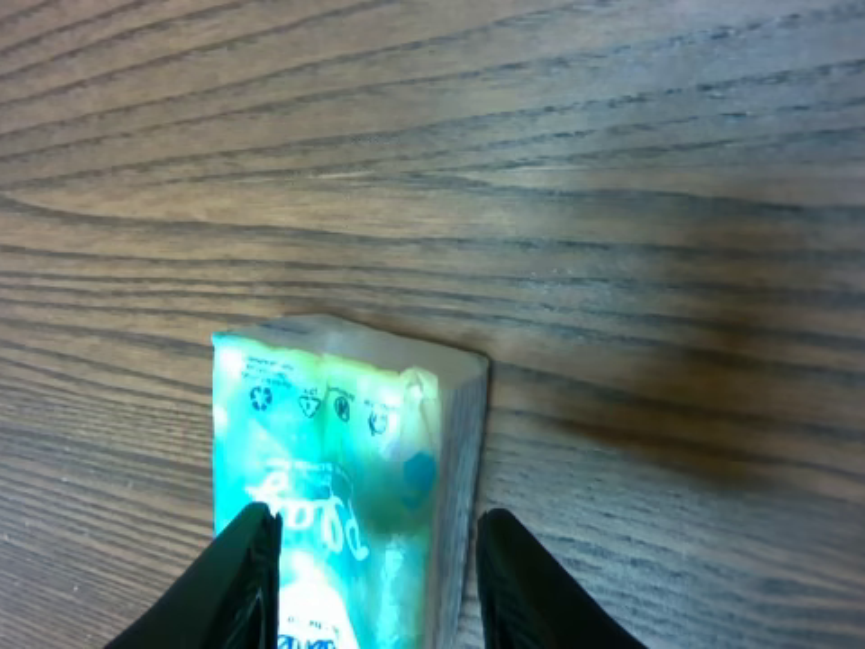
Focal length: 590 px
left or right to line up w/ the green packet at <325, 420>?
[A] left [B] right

[A] left

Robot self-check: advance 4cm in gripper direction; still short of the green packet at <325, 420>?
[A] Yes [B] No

[B] No

